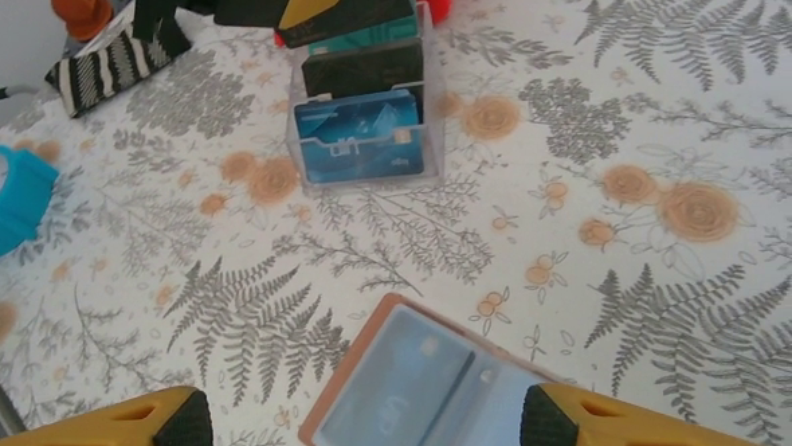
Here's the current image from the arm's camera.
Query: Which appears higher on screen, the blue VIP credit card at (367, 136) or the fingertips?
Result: The blue VIP credit card at (367, 136)
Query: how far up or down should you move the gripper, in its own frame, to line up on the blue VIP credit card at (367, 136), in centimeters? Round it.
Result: down: 4
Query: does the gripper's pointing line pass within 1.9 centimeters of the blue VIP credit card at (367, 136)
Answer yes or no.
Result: No
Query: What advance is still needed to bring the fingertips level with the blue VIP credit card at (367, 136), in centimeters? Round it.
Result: 29
